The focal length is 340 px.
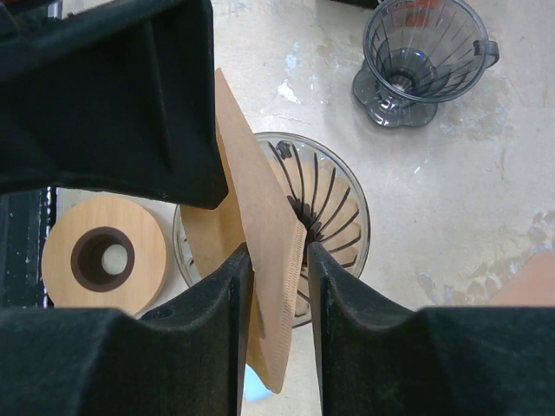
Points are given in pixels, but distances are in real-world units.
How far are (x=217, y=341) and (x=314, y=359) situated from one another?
284 mm

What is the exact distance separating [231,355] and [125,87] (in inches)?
2.97

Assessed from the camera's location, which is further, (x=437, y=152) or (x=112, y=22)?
(x=437, y=152)

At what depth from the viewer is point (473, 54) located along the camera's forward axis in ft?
0.962

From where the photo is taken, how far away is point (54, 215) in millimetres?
350

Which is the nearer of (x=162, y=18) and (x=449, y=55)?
(x=162, y=18)

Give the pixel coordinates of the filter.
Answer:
(261, 217)

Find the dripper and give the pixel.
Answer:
(334, 208)

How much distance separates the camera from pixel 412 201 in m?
0.348

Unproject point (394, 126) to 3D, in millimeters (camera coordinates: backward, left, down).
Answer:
(-352, -115, -90)

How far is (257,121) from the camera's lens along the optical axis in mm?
363

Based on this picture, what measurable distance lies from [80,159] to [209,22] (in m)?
0.052

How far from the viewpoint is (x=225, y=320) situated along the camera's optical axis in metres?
0.079

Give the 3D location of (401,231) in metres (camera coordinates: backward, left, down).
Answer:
(-0.343, -0.120, 0.020)

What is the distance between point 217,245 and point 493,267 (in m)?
0.307

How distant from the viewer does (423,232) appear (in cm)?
34.3

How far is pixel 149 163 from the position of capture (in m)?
0.103

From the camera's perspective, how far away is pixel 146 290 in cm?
31.2

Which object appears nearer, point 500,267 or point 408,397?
point 408,397
